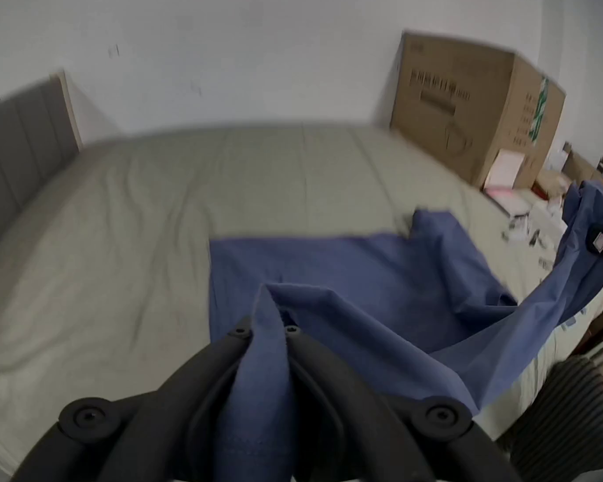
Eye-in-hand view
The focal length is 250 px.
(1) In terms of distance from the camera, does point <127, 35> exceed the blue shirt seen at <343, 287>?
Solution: Yes
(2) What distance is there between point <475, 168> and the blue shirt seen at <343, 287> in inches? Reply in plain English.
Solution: Roughly 27.4 inches in a straight line.
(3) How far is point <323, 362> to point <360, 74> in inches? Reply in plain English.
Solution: Approximately 46.9 inches.
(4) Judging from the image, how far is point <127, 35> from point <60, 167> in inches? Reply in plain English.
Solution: About 23.1 inches.
